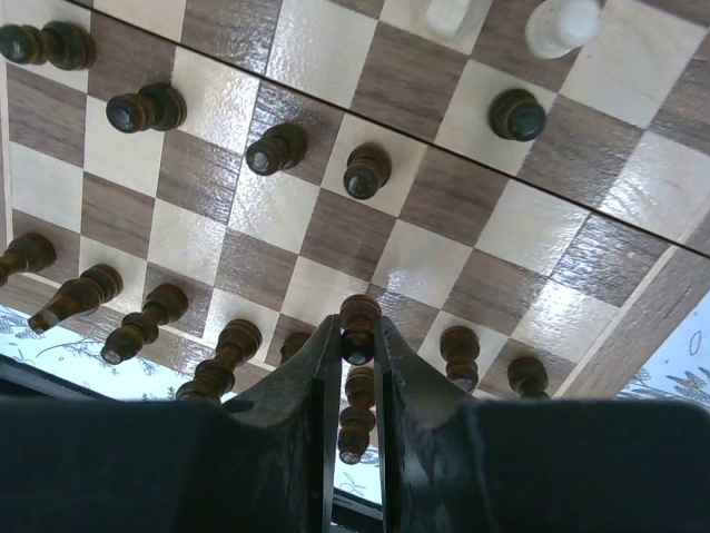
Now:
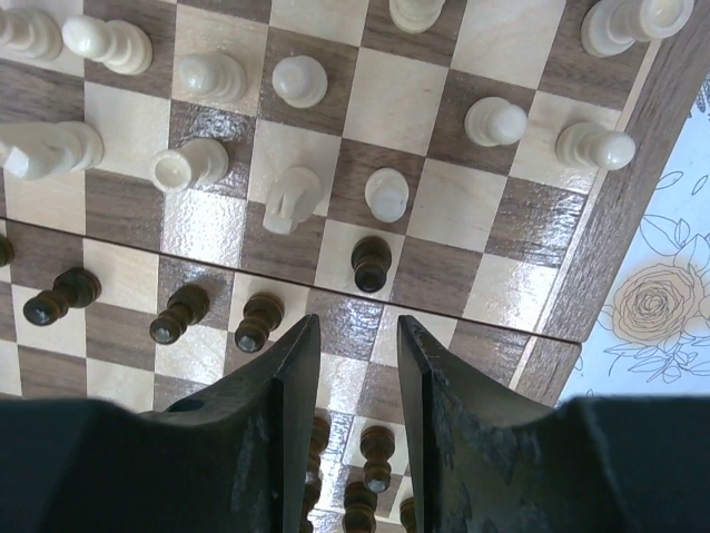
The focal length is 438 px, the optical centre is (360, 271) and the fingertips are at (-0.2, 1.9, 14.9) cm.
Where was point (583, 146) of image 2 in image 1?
out of view
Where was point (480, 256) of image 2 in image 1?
[640, 134]
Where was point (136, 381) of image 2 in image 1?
[204, 234]
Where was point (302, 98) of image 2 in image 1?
out of view
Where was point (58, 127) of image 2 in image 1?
out of view
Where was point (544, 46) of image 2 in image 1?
out of view
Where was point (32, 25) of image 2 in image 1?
out of view
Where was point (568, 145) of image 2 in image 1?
out of view
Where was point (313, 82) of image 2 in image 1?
out of view
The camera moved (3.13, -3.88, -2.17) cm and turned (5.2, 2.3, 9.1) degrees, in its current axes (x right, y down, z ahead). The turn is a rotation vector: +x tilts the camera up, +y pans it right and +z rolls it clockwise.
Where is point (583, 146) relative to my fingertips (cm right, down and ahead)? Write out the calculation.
Match in image 1: out of view, so can't triangulate
Estimated depth ≈ 13.8 cm
Right of the camera = (x - centre x) · depth / focal length = (583 - 360) · 13.8 / 438 = 7.0 cm
Down from the camera = (y - centre y) · depth / focal length = (146 - 271) · 13.8 / 438 = -3.9 cm
Offset = (right, down, depth) - fingertips = (7.0, -3.9, 13.8) - (-0.2, 1.9, 14.9) = (7.2, -5.8, -1.1) cm
Would the fingertips close on that exact spot? no
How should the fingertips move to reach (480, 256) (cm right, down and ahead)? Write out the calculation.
Match in image 1: (640, 134)
Lens distortion: small
With the camera's turn undone = (640, 134) rotated by (-5.2, -2.3, -9.1) degrees = (588, 140)
Disparity in y = 140 - 256 = -116 px
Pixels from centre = 140 - 271 = -131 px
Depth = (focal length · move down - pixels from centre · move ahead) / disparity = (438 · (-3.88) - (-131) · (-2.17)) / (-116) = (-1699.44 - 284.27) / (-116) = -1983.71 / (-116) = 17.1 cm
Right of the camera = (x - centre x) · depth / focal length = (480 - 360) · 17.1 / 438 = 4.7 cm
Down from the camera = (y - centre y) · depth / focal length = (256 - 271) · 17.1 / 438 = -0.6 cm
Offset = (right, down, depth) - fingertips = (4.7, -0.6, 17.1) - (-0.2, 1.9, 14.9) = (4.9, -2.5, 2.2) cm
Would the fingertips close on that exact spot? no
